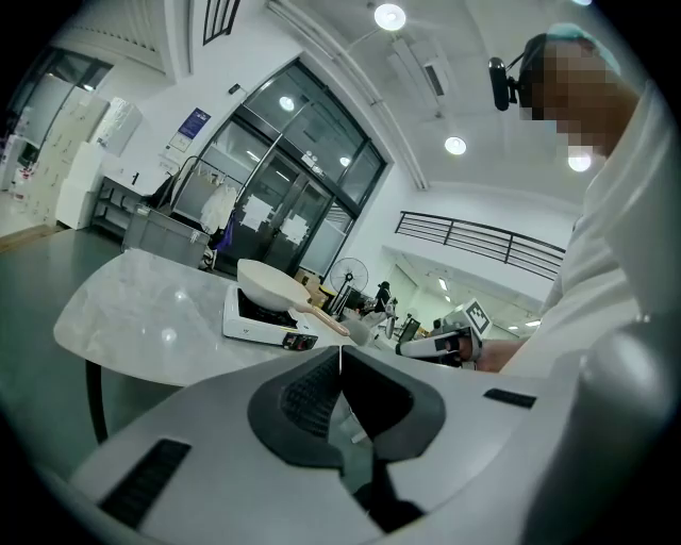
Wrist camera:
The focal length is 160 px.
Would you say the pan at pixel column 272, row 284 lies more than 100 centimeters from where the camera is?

No.

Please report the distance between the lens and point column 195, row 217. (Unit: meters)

I'd estimate 2.017 meters.

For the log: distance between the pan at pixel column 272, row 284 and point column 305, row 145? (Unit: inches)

Looks like 132.7 inches.

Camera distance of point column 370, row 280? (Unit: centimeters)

Roughly 471.4 centimeters.

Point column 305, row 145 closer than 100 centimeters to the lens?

No.

